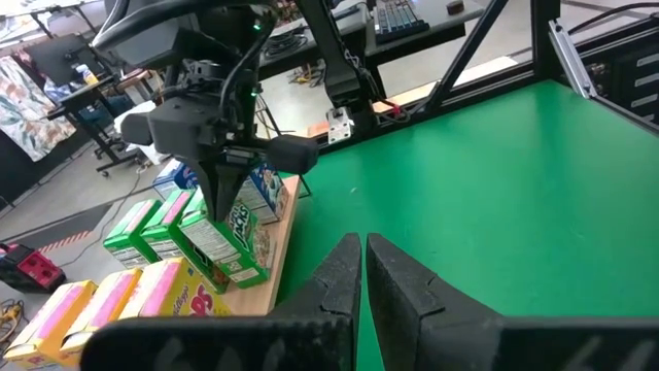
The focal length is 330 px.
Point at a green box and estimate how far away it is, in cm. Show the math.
Position in the image: (234, 241)
Edge pixels: (192, 199), (269, 272)
Span in the image = sqrt((269 - 192)^2 + (272 - 199)^2) = 106 px
Actual span ≈ 12.7 cm
Depth = focal length * actual span / span in the image = 330 * 12.7 / 106 = 39.5 cm
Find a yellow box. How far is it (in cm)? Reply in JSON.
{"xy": [33, 350], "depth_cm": 27.2}
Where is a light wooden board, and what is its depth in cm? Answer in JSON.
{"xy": [250, 302], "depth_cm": 39.7}
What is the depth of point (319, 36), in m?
0.565
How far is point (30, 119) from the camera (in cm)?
458.8
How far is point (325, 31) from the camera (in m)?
0.559
